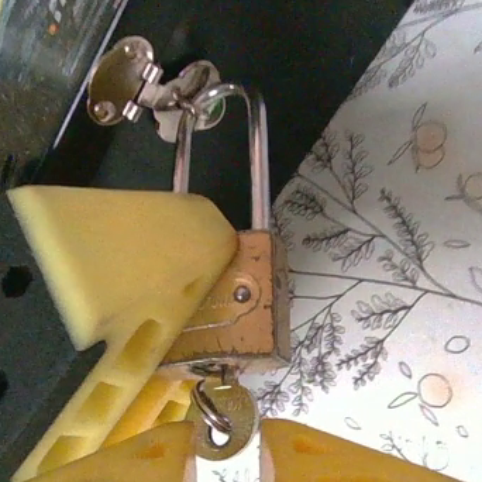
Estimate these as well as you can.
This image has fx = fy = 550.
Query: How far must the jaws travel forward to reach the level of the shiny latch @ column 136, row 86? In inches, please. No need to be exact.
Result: 2 in
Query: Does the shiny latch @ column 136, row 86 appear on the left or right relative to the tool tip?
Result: Left
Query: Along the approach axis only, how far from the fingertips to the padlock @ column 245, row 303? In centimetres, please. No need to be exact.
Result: 2 cm
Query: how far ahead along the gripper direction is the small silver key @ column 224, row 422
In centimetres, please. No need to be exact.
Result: 1 cm
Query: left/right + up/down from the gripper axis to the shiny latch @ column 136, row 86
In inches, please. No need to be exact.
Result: 1 in to the left / 2 in up
